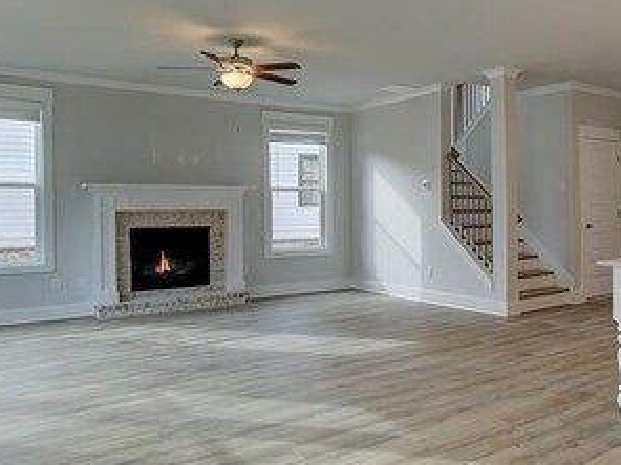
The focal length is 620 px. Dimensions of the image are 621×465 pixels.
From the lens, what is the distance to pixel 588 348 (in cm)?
481

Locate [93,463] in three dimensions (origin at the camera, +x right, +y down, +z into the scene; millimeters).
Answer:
(-981, 1093, 3261)

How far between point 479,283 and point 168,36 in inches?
159

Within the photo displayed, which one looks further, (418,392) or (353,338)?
(353,338)

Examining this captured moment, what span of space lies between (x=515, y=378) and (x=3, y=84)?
6.06 metres

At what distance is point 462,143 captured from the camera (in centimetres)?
922

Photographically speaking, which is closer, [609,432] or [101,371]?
[609,432]

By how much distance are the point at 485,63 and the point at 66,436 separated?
492 centimetres

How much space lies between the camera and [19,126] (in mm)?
7391

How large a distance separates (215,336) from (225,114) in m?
3.30

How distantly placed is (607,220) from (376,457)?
568cm

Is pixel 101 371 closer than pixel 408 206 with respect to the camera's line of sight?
Yes

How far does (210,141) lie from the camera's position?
27.2 feet

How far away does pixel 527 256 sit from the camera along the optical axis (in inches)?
295

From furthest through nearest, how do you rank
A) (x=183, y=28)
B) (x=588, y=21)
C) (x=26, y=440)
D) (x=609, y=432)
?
(x=183, y=28)
(x=588, y=21)
(x=26, y=440)
(x=609, y=432)

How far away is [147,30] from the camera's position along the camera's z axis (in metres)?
5.52

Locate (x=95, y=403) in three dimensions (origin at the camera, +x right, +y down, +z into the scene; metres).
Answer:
(-1.28, 1.06, 4.27)

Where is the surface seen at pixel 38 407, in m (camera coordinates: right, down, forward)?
(-1.59, 1.06, 4.26)

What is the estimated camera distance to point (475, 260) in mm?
7006

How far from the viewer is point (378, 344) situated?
546cm

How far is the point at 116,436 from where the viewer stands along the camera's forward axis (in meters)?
3.62

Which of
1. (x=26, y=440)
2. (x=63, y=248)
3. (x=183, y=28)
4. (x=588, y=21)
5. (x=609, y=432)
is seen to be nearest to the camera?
(x=609, y=432)

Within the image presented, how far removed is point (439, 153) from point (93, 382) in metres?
4.53
